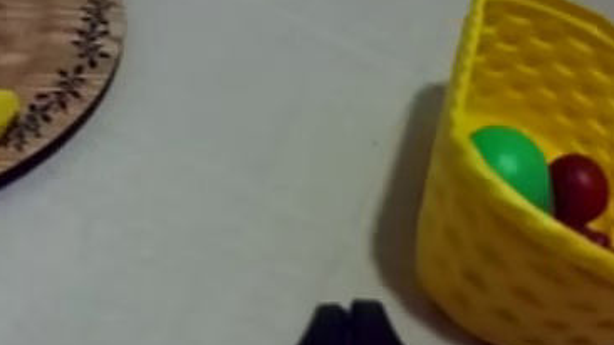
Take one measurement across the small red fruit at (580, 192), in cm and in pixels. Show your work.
Physical size ≈ 4.2 cm
Endpoints: (577, 155), (584, 225)
Size in pixels = √((584 − 577)² + (225 − 155)²) = 70 px
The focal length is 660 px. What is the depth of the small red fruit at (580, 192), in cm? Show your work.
Distance from the camera = focal length × physical size ÷ size in pixels = 660 × 4.2 ÷ 70 = 39.6 cm
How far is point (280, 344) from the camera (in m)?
0.29
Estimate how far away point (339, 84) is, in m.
0.43
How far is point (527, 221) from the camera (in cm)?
25.6
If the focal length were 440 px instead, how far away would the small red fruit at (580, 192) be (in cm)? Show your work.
Distance from the camera = focal length × physical size ÷ size in pixels = 440 × 4.2 ÷ 70 = 26.4 cm
